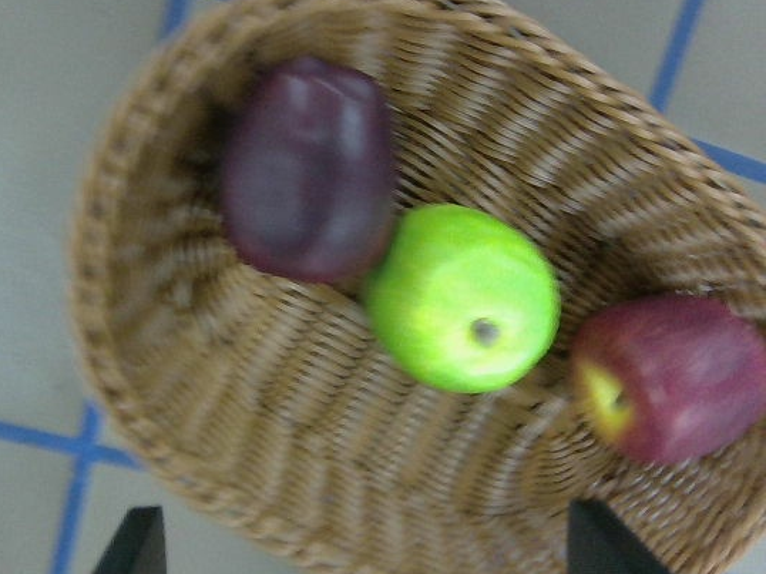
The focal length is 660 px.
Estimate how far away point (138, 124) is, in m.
0.240
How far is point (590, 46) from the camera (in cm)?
31.7
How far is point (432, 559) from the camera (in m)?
0.319
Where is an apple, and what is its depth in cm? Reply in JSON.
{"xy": [669, 366], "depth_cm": 28.5}
